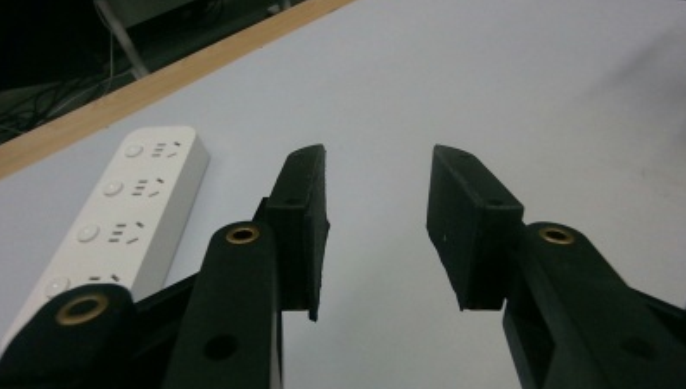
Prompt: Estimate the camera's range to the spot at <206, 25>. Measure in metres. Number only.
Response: 2.029

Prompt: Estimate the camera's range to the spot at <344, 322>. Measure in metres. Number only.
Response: 0.245

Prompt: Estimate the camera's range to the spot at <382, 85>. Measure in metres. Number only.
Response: 0.405

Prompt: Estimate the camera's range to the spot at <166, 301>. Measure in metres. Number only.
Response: 0.072

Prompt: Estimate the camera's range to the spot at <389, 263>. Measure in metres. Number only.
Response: 0.268

